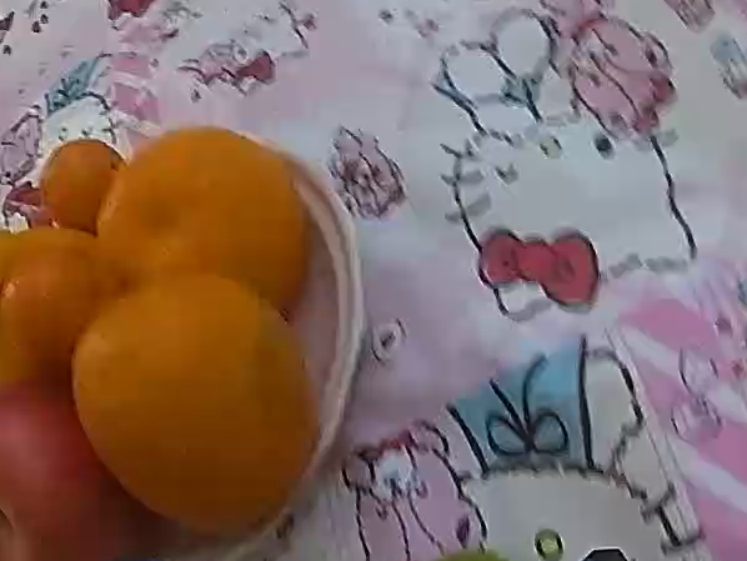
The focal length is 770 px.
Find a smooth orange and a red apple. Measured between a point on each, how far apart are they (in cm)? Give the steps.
Smooth orange: at (194, 399), depth ≈ 21.4 cm
Red apple: at (26, 495), depth ≈ 22.9 cm
Offset across the image ≈ 6.9 cm
Depth offset = 22.9 - 21.4 = 1.5 cm
Distance = √(offset across the image² + depth offset²) = √(6.9² + 1.5²) = 7.1 cm
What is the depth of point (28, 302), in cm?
24.4
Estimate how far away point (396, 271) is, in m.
0.282
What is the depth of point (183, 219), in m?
0.260
